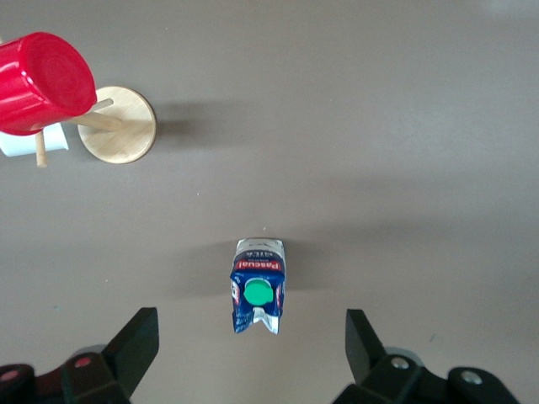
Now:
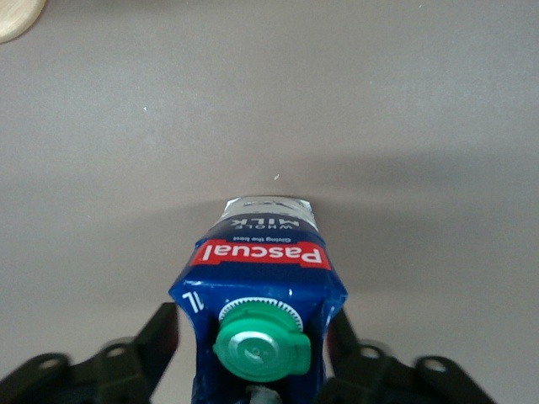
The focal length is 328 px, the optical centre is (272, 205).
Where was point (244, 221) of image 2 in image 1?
[251, 253]
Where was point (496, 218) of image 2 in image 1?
[379, 249]
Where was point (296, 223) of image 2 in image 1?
[271, 254]
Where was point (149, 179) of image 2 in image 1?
[198, 229]
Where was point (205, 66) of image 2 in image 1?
[228, 174]
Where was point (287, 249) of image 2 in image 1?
[267, 263]
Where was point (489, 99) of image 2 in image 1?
[370, 190]
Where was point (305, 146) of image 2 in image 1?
[279, 213]
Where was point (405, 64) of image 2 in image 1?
[327, 173]
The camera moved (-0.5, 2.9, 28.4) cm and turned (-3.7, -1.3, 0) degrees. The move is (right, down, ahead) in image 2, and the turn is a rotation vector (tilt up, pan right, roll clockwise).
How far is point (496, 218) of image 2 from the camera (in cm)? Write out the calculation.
Match in image 1: (379, 249)
Lens distortion: small
Corrected for the turn = (379, 249) rotated by (3.7, 1.3, 0) degrees = (387, 228)
Disparity in x = 387 - 496 = -109 px
Pixels from centre = 387 - 272 = 115 px
Depth = (focal length · move right - pixels from centre · move ahead) / disparity = (328 · (-0.5) - 115 · 28.4) / (-109) = (-164 - 3266) / (-109) = -3430 / (-109) = 31.5 cm
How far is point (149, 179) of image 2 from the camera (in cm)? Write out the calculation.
Match in image 1: (198, 229)
Lens distortion: small
Corrected for the turn = (198, 229) rotated by (3.7, 1.3, 0) degrees = (206, 208)
Disparity in x = 206 - 149 = 57 px
Pixels from centre = 206 - 272 = -66 px
Depth = (focal length · move right - pixels from centre · move ahead) / disparity = (328 · (-0.5) - (-66) · 28.4) / 57 = (-164 - (-1874.4)) / 57 = 1710.4 / 57 = 30.0 cm
